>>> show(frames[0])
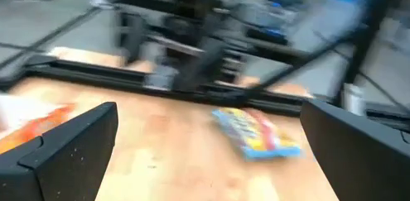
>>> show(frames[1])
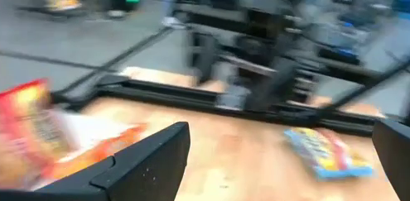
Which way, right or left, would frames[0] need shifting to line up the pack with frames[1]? Right.
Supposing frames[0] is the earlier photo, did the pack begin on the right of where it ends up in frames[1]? No.
